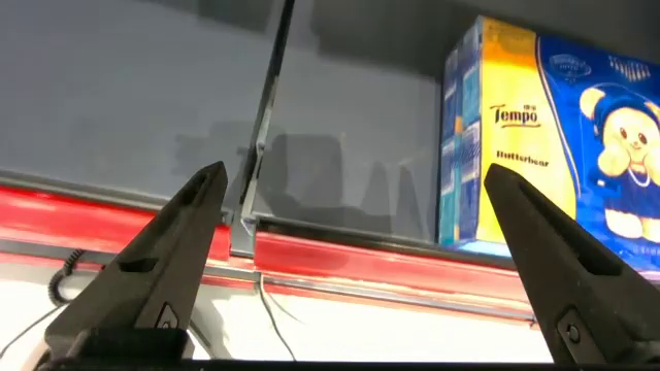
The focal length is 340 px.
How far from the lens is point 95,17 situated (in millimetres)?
221

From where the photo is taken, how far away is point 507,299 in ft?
0.818

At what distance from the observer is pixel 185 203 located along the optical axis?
0.315ft

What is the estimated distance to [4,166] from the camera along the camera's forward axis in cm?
19.0

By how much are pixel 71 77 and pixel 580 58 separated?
0.328 metres

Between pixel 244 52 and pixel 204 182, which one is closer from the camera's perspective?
pixel 204 182

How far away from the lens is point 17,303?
0.843 metres

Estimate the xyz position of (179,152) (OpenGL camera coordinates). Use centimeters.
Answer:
(-9.4, 2.1, -21.1)

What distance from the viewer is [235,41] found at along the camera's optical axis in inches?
9.32

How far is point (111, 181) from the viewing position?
0.198m

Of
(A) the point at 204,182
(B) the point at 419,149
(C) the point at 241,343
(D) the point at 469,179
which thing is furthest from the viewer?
(C) the point at 241,343

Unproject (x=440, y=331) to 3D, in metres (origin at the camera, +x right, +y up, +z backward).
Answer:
(0.341, -0.450, -1.025)

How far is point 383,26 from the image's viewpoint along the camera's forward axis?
26.4 cm

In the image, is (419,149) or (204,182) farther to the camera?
(419,149)

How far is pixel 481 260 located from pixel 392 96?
0.428 ft

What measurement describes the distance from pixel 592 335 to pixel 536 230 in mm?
28

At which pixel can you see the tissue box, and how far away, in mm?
(541, 134), 197 mm

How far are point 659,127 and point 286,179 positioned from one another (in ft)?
0.796
